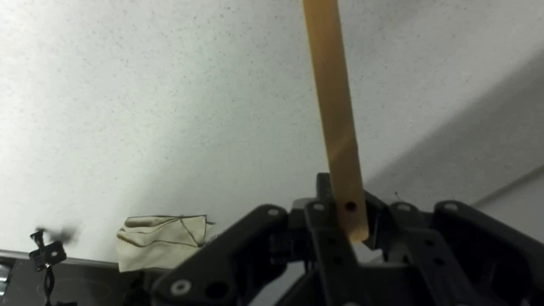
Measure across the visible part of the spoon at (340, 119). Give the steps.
Physical size ~ 1.2 cm
Edges: (321, 122), (353, 118)
Size in pixels = sqrt((353 - 321)**2 + (122 - 118)**2) = 32 px
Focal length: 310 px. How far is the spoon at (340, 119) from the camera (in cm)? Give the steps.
Depth = focal length * physical size / size in pixels = 310 * 1.2 / 32 = 11.6 cm
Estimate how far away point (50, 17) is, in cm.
27.9
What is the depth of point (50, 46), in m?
0.30
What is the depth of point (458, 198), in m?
0.43
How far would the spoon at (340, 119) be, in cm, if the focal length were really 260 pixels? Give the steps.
Depth = focal length * physical size / size in pixels = 260 * 1.2 / 32 = 9.8 cm
